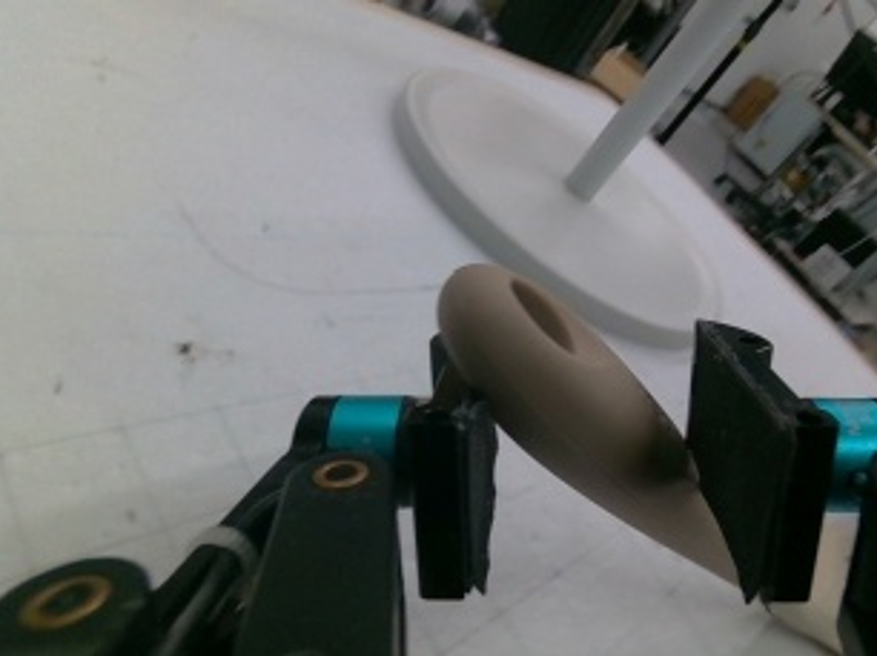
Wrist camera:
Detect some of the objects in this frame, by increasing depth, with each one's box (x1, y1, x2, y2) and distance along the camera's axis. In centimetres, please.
- white round stand base: [398, 72, 719, 347]; 30.0 cm
- cardboard box: [590, 49, 645, 103]; 255.9 cm
- cardboard box: [725, 77, 780, 132]; 462.5 cm

